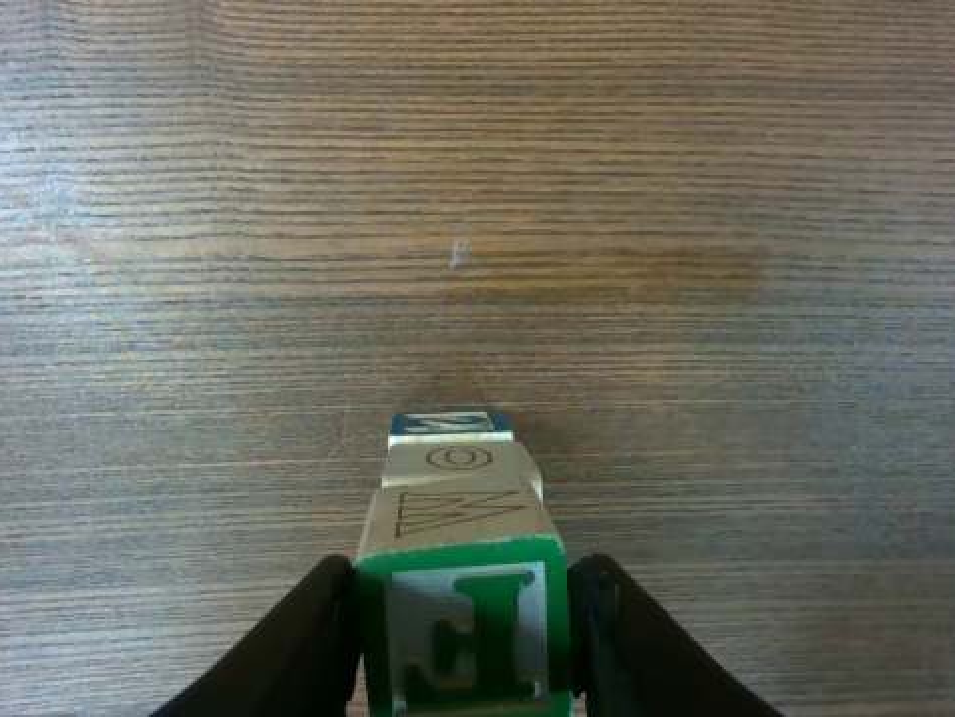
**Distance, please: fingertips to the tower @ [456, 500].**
18 mm.

